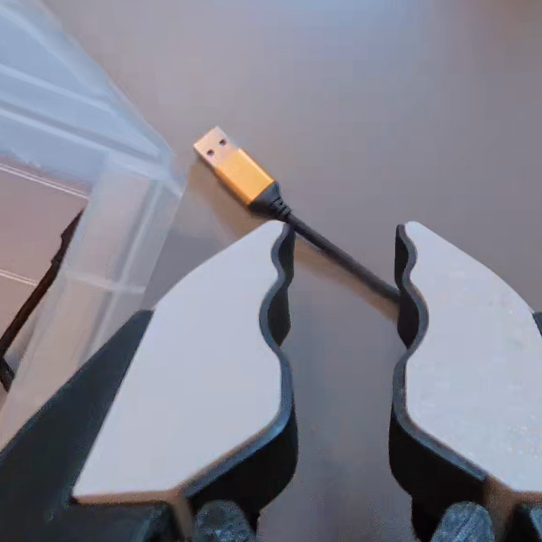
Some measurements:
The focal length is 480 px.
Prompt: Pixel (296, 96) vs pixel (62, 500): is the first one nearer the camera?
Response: nope

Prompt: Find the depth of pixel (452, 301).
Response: 9.2 cm

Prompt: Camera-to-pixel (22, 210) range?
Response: 18.4 cm

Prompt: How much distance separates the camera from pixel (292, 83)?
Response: 18.6 cm

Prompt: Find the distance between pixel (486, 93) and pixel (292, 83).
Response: 8.0 cm

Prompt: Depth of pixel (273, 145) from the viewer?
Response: 18.5 cm

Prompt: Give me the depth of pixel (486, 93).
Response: 18.5 cm

